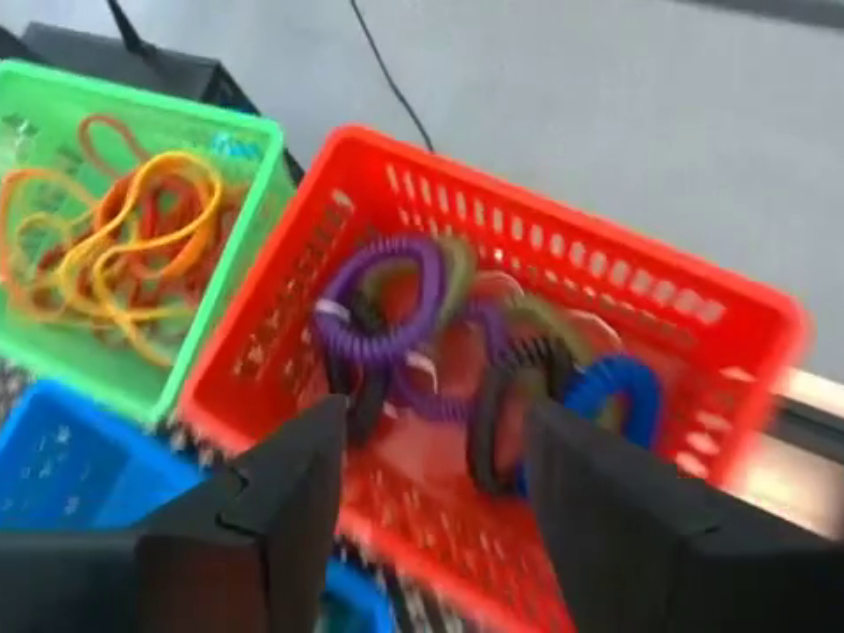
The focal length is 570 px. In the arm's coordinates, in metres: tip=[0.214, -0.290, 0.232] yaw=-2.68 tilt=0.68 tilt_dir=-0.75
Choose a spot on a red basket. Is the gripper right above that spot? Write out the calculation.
Red basket: pixel (713, 334)
Going straight down, the gripper lands at: (495, 444)
Error right in the picture ≈ 0.070 m
Error up in the picture ≈ 0.032 m
Picture right, in the arm's axes = (cos(yaw), sin(yaw)) = (cos(-2.68), sin(-2.68)) = (-0.895, -0.445)
Picture up, in the arm's axes = (-sin(yaw), cos(yaw)) = (0.445, -0.895)
Move = error right × picture right + error up × picture up = 0.070 × (-0.895, -0.445) + 0.032 × (0.445, -0.895) = (-0.048, -0.060) m
Goal = tip + move = (0.214, -0.290) + (-0.048, -0.060) = (0.166, -0.350) m
Distance to move = √((-0.048)² + (-0.060)²) = 0.077 m
Lined up (within 0.02 m)? 0.077 ≥ 0.02, so no
